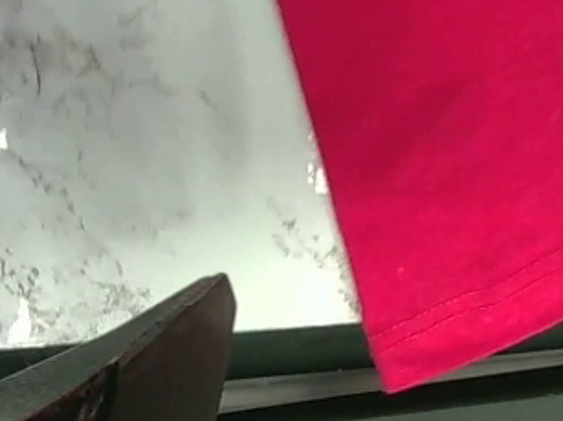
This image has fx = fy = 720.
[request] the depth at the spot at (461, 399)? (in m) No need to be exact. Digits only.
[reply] 0.22
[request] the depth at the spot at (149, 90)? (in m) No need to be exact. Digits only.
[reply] 0.15
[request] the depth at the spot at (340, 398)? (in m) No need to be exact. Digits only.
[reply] 0.22
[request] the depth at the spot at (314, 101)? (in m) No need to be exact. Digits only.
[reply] 0.16
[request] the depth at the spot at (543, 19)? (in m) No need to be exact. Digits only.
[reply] 0.16
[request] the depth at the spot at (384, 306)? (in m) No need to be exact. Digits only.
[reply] 0.19
